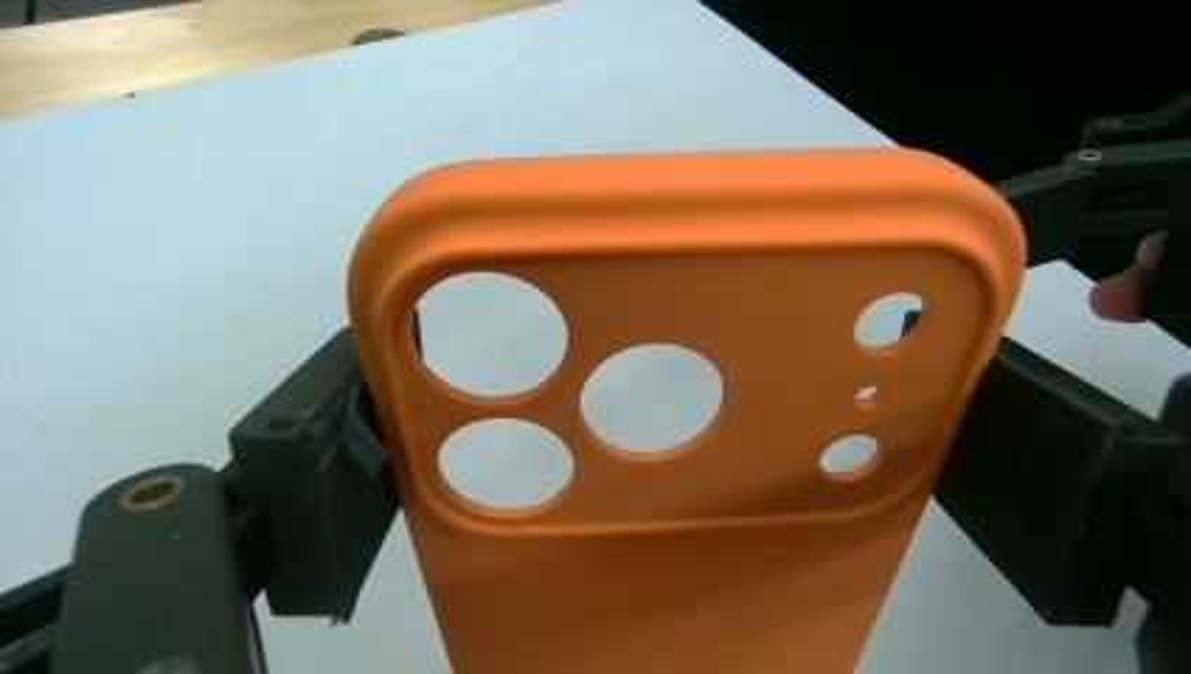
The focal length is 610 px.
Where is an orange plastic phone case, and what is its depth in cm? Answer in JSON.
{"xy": [706, 560], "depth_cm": 9.1}
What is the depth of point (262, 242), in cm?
25.6
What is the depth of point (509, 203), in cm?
6.4
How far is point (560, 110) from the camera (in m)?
0.361
